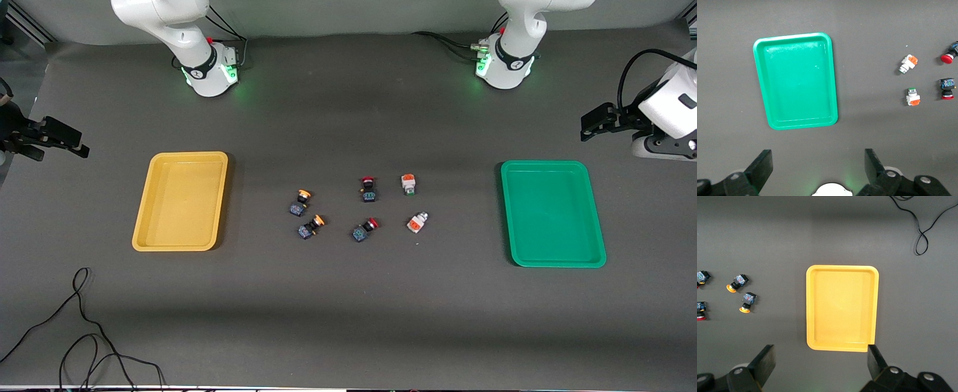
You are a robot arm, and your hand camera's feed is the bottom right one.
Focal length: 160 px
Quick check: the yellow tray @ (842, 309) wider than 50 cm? No.
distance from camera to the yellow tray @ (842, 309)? Approx. 62.8 cm.
